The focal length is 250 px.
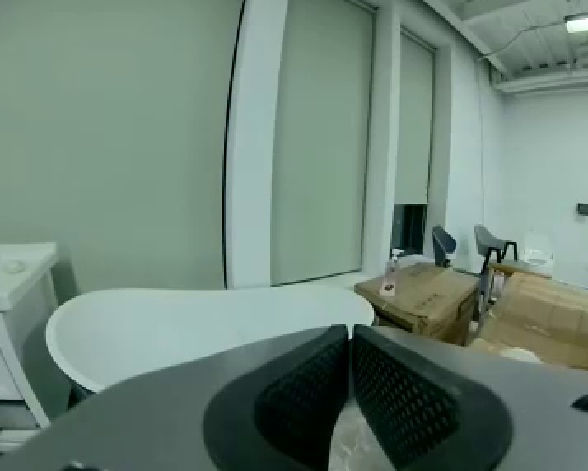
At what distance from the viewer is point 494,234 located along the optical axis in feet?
8.879

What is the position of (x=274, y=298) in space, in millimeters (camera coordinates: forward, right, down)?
(1420, -115, 358)

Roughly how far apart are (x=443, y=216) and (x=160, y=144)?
7.734ft

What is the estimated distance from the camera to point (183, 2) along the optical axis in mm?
1036

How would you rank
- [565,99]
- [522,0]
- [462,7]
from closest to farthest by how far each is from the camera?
1. [522,0]
2. [462,7]
3. [565,99]

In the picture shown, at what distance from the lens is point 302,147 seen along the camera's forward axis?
61.23 inches

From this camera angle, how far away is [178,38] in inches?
43.19

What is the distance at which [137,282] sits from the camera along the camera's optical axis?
1.318 meters

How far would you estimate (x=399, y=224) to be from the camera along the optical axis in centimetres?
236.1

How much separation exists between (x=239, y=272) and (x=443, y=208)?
1937 mm

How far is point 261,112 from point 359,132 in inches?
33.27

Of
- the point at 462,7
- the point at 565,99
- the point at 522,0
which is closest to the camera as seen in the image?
the point at 522,0

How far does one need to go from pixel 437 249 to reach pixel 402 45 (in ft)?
6.140

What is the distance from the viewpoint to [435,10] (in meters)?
1.420

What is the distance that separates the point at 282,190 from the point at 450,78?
2.022 metres

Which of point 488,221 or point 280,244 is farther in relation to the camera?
point 488,221

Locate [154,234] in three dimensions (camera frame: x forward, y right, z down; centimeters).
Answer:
(130.9, -75.6, 0.9)

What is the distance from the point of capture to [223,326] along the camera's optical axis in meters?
1.298

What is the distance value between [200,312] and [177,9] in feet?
5.361

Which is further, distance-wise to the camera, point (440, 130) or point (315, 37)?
point (440, 130)

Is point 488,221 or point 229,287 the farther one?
point 488,221

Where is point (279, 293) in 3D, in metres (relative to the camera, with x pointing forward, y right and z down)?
(1.429, -0.087, 0.332)

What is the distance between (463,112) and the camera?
197.1 cm
